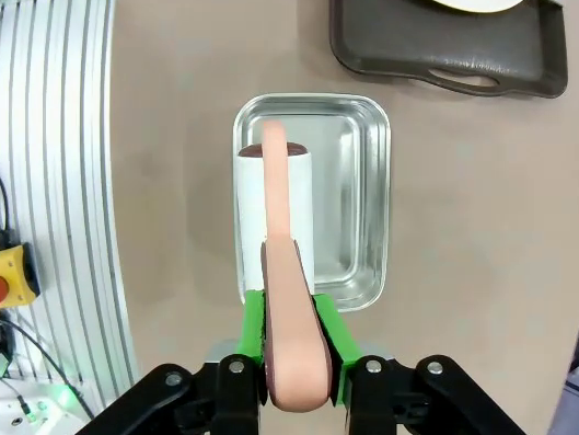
> Which sits closer to the camera, the spot at <134, 145> or the roller at <253, 225>, in this frame? Answer in a sentence.
Of the roller at <253, 225> and the spot at <134, 145>, the one nearer the lens is the roller at <253, 225>.
> How much is the distance from the roller at <253, 225> to the spot at <47, 301>, in centimetres? Answer in a sentence.
Going straight from the roller at <253, 225> to the spot at <47, 301> covers 46.9 centimeters.
> Find the depth of the spot at <73, 159>. Answer in centimetres. Answer in a sentence.
The camera sees the spot at <73, 159> at a depth of 47.5 centimeters.
> Can you tell how far the spot at <155, 103> is from the camera, in centimetres? Answer in a sentence.
Along the camera's viewing axis, the spot at <155, 103> is 34.1 centimeters out.
> Give an estimate of the distance between the spot at <490, 156> and the spot at <134, 145>. Answer in centimetres. Answer in a sentence.
Measured in 3D, the distance from the spot at <490, 156> to the spot at <134, 145> is 36.5 centimeters.
